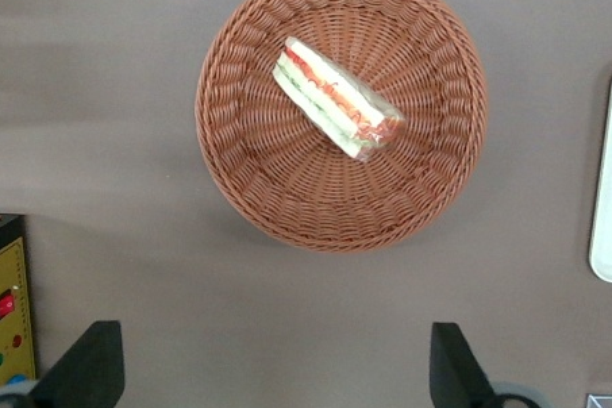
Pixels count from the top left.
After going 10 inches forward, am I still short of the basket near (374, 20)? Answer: Yes.
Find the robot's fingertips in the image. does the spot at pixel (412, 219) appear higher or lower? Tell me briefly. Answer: In the image, the spot at pixel (412, 219) appears higher than the robot's fingertips.
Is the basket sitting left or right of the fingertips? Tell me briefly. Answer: Right, no doubt.
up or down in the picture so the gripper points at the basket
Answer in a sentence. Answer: Shift up.
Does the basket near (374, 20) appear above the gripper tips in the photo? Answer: Yes.
